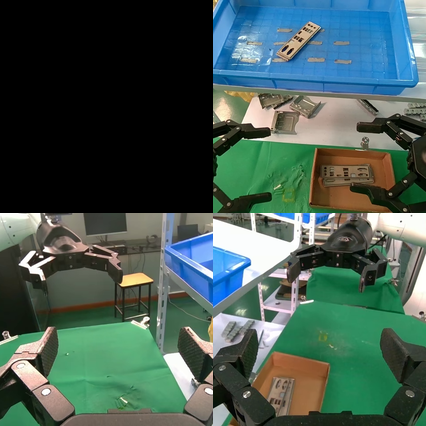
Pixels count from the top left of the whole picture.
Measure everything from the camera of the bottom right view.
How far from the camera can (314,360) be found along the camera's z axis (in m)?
0.571

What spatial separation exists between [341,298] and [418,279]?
808 mm

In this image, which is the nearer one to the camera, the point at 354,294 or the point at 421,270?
the point at 354,294

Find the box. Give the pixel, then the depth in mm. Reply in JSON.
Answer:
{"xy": [312, 368], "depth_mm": 582}

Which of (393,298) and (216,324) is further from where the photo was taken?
(393,298)

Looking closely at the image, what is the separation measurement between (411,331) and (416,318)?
11.8 cm

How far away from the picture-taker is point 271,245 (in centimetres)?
72.3

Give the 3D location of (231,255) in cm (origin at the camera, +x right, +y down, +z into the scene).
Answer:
(-19.7, -14.3, 41.7)

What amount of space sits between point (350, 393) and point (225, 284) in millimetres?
428

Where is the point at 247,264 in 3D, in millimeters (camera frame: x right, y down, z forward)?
(-155, -119, 404)

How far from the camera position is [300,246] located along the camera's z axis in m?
0.765

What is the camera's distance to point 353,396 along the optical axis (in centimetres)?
53.8

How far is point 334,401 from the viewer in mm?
521

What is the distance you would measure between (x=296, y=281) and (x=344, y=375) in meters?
0.451

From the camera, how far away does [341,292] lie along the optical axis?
4.802ft

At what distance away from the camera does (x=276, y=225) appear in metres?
5.538

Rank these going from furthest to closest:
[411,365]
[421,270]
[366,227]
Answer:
[421,270] → [366,227] → [411,365]

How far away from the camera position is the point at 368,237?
14.19 inches
